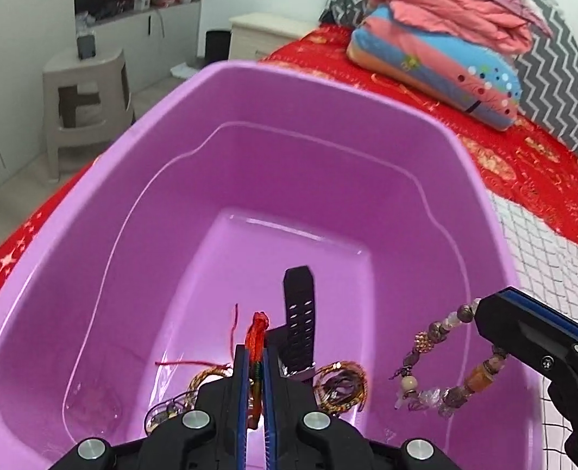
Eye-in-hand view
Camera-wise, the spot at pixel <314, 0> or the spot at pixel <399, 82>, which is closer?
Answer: The spot at pixel <399, 82>
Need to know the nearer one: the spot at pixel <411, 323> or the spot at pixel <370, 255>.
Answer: The spot at pixel <411, 323>
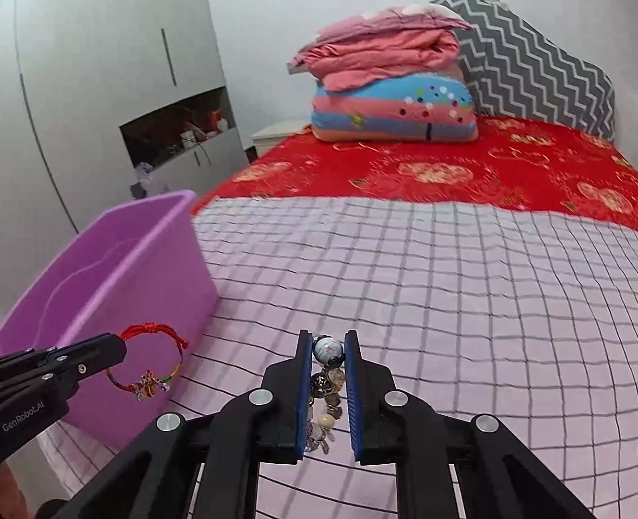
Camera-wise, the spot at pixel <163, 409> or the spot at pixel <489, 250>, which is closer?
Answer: The spot at pixel <163, 409>
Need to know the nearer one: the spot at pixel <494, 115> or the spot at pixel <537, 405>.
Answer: The spot at pixel <537, 405>
